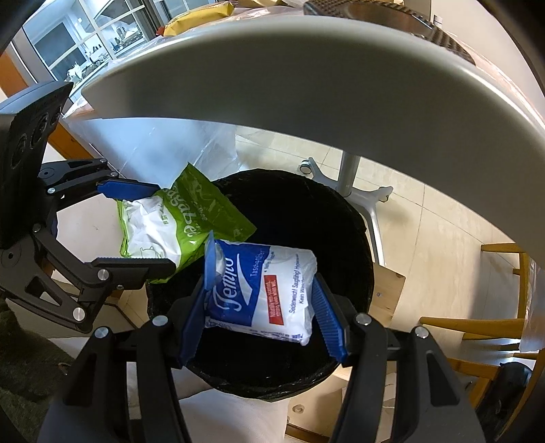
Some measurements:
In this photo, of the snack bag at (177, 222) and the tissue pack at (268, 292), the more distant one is the snack bag.
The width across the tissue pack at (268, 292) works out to 2.1 inches.
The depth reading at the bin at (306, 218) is 9.0 inches.
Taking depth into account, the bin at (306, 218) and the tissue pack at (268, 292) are 5.7 inches apart.
